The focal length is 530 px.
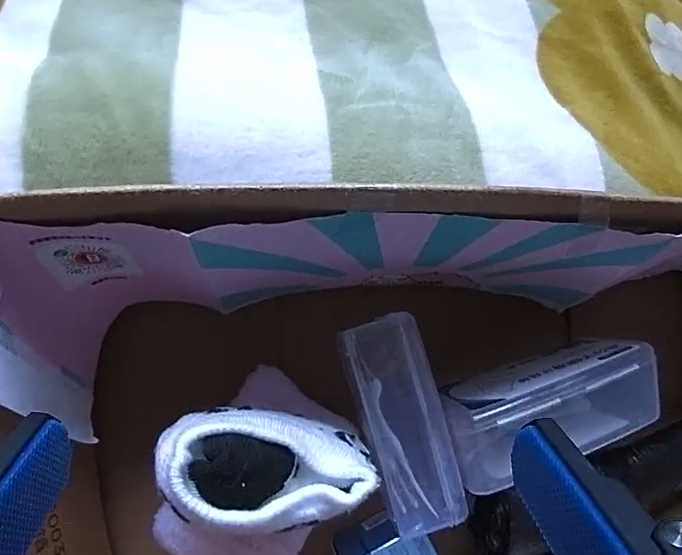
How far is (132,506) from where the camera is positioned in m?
0.188

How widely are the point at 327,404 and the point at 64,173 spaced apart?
15.1 cm

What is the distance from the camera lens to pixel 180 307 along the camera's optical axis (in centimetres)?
20.2

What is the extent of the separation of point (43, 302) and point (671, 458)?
0.271m

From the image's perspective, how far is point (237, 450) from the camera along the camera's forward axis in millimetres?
141

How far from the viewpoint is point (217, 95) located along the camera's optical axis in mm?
223

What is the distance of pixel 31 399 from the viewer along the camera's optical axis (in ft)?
0.452

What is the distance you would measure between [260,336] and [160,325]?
1.59 inches

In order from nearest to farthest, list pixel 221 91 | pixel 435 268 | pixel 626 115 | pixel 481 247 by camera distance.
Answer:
1. pixel 481 247
2. pixel 435 268
3. pixel 221 91
4. pixel 626 115

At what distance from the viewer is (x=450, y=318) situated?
0.223 metres

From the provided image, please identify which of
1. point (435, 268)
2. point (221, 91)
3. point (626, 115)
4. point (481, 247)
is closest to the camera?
point (481, 247)

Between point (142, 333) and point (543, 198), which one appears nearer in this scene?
point (543, 198)

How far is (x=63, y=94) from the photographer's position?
210mm

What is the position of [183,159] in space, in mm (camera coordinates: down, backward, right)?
(-50, -213, -66)

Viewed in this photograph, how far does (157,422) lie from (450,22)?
10.43 inches

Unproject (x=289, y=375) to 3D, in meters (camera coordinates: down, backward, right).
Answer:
(0.039, -0.210, -0.020)

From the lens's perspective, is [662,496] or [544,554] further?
[662,496]

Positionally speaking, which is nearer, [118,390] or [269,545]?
[269,545]

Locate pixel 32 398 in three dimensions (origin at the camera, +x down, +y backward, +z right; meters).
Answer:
(0.038, -0.139, -0.093)

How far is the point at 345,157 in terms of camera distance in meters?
0.224

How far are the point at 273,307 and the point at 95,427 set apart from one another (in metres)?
0.088

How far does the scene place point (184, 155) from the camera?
0.213 m

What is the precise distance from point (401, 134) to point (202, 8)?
0.461 ft
